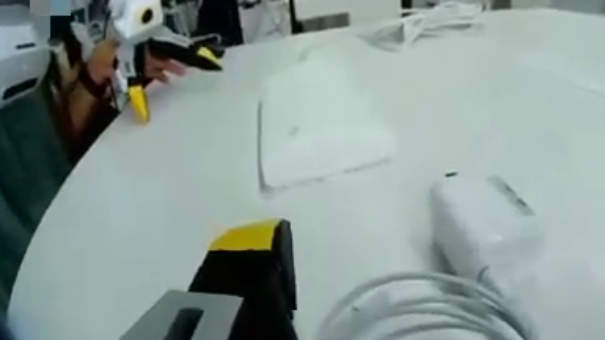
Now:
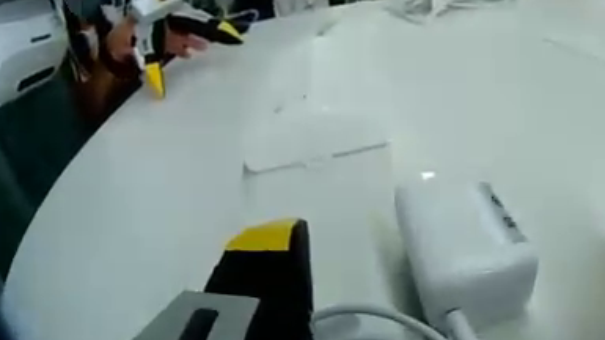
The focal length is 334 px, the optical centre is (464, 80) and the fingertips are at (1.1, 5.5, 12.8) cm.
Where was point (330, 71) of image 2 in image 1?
[318, 95]
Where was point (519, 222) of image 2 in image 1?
[527, 203]
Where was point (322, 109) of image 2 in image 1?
[317, 129]
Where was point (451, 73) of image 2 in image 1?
[435, 97]
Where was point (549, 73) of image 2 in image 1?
[523, 95]
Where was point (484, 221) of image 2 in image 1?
[499, 204]
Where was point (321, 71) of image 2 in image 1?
[308, 96]
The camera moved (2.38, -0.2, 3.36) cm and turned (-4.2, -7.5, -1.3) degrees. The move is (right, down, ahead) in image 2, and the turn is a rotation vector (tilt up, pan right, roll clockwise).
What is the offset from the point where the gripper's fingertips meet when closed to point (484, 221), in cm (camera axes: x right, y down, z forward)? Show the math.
Same point in image 1: (499, 204)
Lens distortion: small
Corrected for the turn = (499, 204) rotated by (4.2, 7.5, 1.3) degrees = (540, 180)
Parallax in x = 540 - 484 = 56 px
Pixels from centre = 540 - 464 = 76 px
Depth = (focal length × move right - pixels from centre × move ahead) / parallax = (334 × 2.38 - 76 × 3.36) / 56 = (794.92 - 255.36) / 56 = 539.56 / 56 = 9.6 cm
Right of the camera ≈ 0.6 cm
Down from the camera ≈ 4.4 cm
From the fingertips = (right, down, depth) - fingertips = (0.6, 4.4, 9.6) - (1.1, 5.5, 12.8) = (-0.5, -1.1, -3.2) cm
Would closing now pinch that exact spot? maybe
